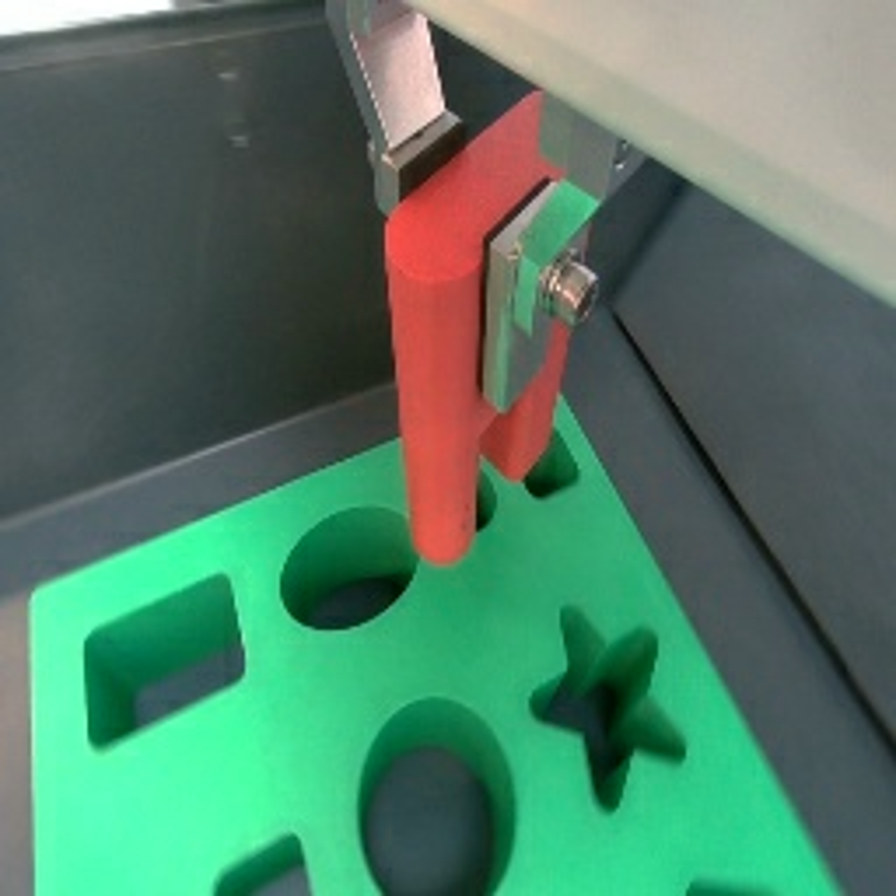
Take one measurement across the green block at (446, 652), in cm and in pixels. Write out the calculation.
Actual size ≈ 24.7 cm
Edge pixels: (33, 652), (701, 652)
Apparent size = 701 − 33 = 668 px
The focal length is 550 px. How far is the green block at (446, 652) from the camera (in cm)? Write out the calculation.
Depth = focal length × actual size ÷ apparent size = 550 × 24.7 ÷ 668 = 20.3 cm
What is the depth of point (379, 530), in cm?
24.1
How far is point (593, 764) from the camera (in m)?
0.24
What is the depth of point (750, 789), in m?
0.19
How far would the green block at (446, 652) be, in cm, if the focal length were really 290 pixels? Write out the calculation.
Depth = focal length × actual size ÷ apparent size = 290 × 24.7 ÷ 668 = 10.7 cm
